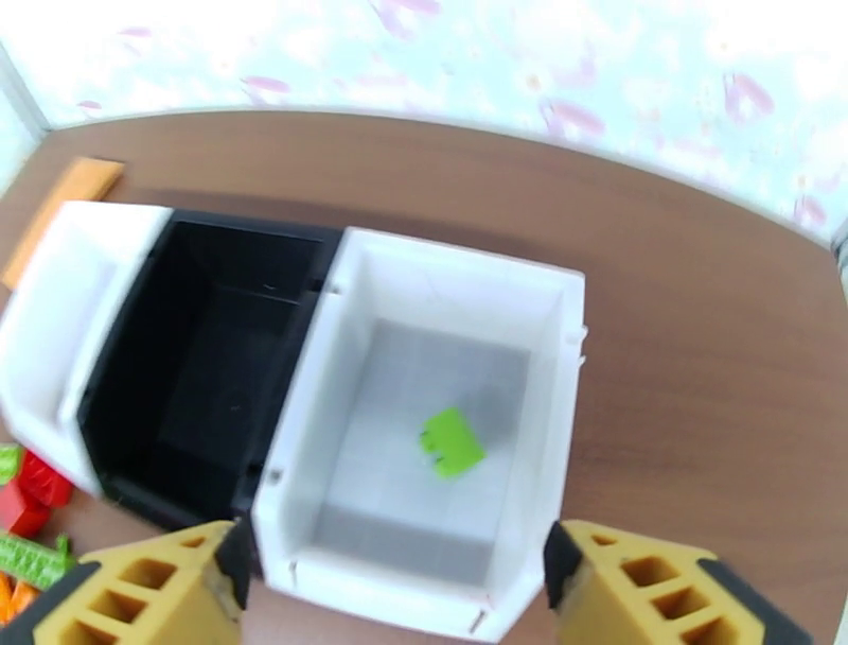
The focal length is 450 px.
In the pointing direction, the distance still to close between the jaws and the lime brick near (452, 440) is 10.5 centimeters.
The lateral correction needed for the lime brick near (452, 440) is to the right.
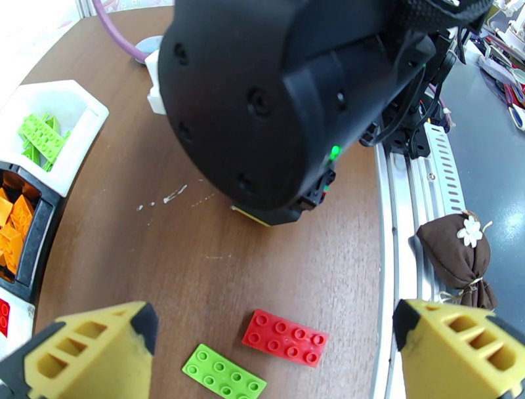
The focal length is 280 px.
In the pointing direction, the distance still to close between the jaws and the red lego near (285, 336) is 6.1 centimeters.
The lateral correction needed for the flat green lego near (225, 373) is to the left.
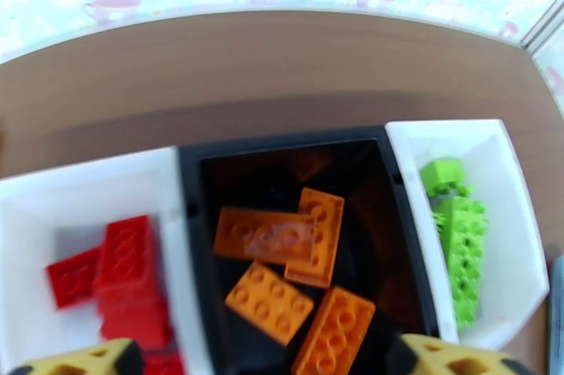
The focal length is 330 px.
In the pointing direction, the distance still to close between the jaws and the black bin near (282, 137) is 10.8 centimeters.
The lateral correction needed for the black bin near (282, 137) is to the right.
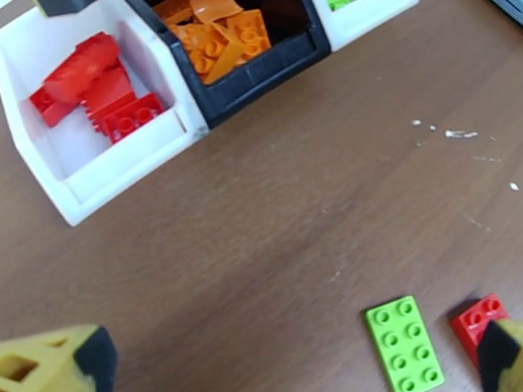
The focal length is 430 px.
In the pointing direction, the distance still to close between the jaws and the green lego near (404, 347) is 9.4 centimeters.
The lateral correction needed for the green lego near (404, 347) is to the right.
